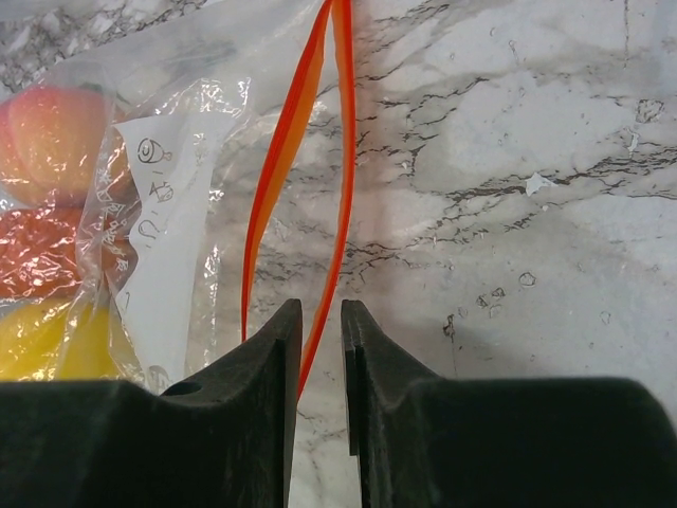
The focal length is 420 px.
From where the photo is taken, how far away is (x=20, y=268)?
0.745 feet

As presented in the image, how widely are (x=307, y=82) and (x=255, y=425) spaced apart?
191mm

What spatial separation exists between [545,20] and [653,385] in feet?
0.467

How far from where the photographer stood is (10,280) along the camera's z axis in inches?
8.89

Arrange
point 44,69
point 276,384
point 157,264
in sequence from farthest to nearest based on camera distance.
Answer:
point 44,69
point 157,264
point 276,384

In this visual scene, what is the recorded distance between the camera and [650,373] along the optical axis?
138 millimetres

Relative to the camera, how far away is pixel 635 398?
0.034 metres

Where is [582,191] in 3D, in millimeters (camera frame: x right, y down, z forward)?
(90, -24, 153)

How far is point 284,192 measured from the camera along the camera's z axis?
22.2 centimetres

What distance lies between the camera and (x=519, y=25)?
0.170 meters

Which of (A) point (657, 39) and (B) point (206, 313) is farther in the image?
(B) point (206, 313)

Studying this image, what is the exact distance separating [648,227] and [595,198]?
0.064 feet

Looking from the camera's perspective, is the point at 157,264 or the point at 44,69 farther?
the point at 44,69

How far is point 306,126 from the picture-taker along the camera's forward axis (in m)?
0.219

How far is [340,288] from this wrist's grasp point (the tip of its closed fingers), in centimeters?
5.1

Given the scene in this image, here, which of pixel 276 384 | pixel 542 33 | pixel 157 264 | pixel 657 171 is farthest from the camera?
pixel 157 264

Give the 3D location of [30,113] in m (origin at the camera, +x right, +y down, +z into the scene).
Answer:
(-0.173, -0.079, 0.230)

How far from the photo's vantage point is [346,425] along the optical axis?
191 mm

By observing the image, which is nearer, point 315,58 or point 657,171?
point 657,171

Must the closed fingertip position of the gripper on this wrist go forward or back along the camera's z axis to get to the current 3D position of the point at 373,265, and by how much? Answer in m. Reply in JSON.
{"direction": "forward", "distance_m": 0.043}

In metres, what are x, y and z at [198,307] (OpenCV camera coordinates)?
(-0.079, 0.029, 0.231)

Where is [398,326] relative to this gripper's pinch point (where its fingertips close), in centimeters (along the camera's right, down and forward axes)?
(3.2, 1.3, 3.4)

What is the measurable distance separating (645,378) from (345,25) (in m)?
0.202

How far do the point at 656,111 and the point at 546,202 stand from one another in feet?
0.152

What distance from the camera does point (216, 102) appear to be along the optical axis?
250mm

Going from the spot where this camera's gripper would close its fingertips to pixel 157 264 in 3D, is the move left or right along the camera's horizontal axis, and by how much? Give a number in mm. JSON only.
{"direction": "left", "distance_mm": 85}

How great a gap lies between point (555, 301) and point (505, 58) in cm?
10.1
